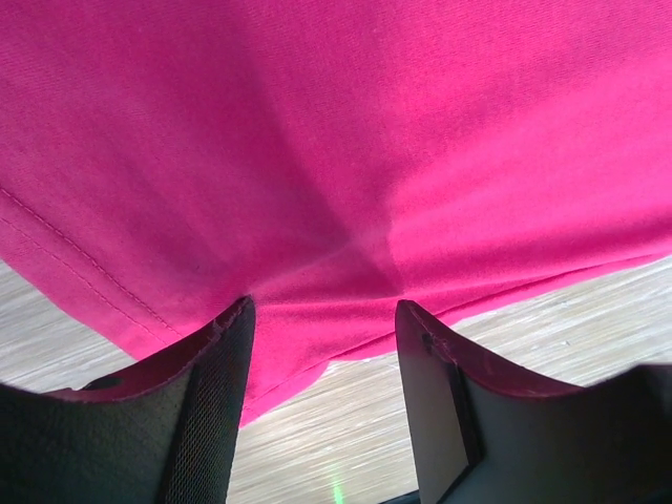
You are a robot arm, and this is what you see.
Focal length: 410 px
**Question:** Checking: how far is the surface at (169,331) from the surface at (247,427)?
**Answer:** approx. 9.6cm

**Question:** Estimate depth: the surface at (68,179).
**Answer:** approx. 10.2cm

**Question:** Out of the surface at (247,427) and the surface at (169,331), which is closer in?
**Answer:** the surface at (169,331)

